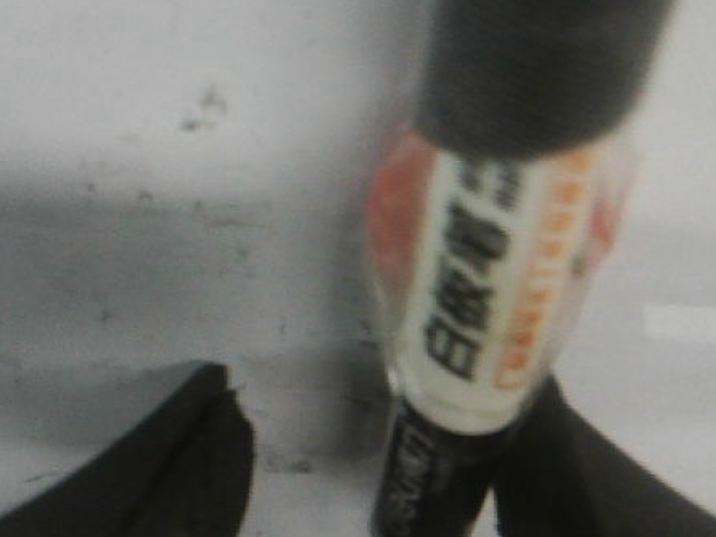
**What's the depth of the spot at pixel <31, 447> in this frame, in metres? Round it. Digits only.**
0.14

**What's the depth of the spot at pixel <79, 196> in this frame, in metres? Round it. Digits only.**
0.11

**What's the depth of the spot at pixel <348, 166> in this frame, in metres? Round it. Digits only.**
0.10

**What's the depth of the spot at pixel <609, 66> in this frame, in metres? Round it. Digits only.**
0.07

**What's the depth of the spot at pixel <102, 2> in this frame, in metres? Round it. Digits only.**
0.09

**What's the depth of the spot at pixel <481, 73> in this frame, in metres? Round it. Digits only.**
0.08

